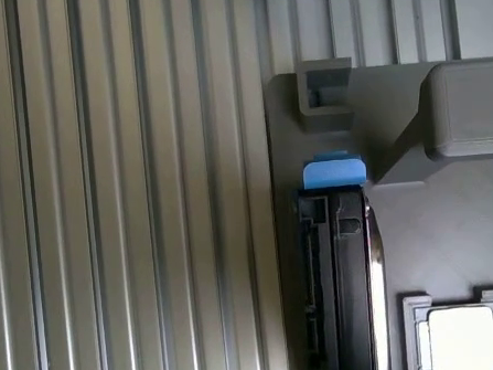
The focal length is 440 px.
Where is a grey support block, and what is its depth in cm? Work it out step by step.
Pixel: (321, 78)
Edge pixels: (323, 59), (328, 131)
Size in the image = √((328 − 323)² + (131 − 59)²) = 72 px
Real size ≈ 4.0 cm
Depth = focal length × real size ÷ size in the image = 440 × 4.0 ÷ 72 = 24.4 cm
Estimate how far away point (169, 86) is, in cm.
27.3
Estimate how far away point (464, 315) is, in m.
0.251
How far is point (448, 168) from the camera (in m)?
0.264
